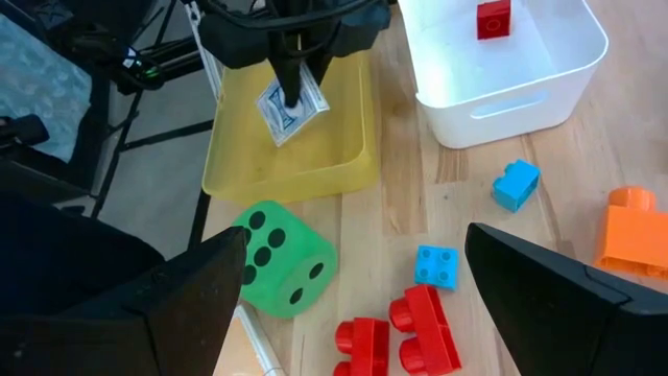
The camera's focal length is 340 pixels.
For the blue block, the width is 3.4 centimeters.
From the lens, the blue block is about 28.1 centimeters away.
